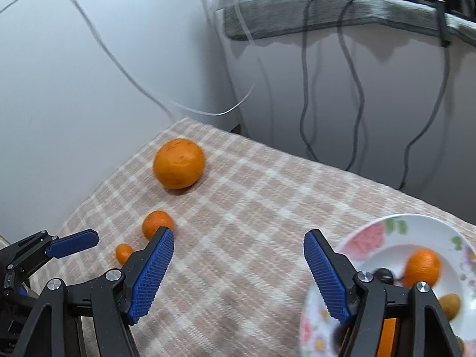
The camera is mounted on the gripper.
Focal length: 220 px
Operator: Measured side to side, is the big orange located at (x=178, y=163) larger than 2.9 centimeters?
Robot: yes
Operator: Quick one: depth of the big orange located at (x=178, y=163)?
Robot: It's roughly 26.7 centimeters from the lens.
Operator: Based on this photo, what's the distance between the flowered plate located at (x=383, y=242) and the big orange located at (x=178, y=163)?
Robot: Somewhere around 24.0 centimeters.
